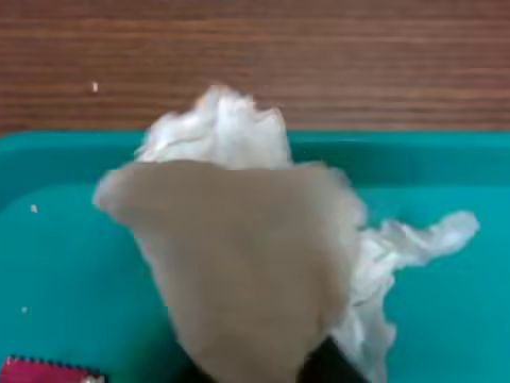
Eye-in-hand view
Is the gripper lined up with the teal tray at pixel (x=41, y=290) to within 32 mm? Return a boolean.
False
